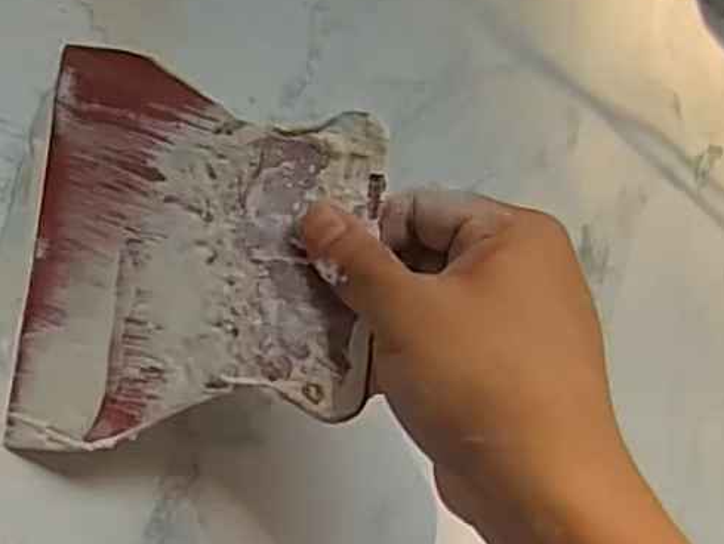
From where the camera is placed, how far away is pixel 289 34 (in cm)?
32.6

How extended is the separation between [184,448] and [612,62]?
0.320 metres

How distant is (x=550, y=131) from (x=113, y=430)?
26.5 cm

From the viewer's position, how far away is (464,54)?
39.2 centimetres

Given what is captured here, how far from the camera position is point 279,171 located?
0.264 meters

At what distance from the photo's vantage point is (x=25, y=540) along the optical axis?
9.82 inches

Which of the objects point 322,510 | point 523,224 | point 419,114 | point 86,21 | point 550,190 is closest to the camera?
point 523,224

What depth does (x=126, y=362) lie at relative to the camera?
0.254 m

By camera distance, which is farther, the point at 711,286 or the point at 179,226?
the point at 711,286

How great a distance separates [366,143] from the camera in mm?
263

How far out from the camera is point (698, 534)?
18.45 inches

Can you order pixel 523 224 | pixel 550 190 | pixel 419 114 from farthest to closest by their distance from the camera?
pixel 550 190
pixel 419 114
pixel 523 224

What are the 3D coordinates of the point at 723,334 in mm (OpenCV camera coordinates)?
(212, 36, 503)

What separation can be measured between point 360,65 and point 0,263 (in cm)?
16.4

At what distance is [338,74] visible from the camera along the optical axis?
0.339m

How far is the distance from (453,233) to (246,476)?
0.116 m

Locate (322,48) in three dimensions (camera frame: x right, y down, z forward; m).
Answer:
(-0.016, -0.088, 0.335)

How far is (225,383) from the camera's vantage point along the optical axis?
25.6 centimetres

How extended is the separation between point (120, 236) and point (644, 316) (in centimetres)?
30.5

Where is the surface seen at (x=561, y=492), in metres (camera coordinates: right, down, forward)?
(0.046, 0.051, 0.197)

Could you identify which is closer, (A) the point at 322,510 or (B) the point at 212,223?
(B) the point at 212,223

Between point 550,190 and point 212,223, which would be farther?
point 550,190
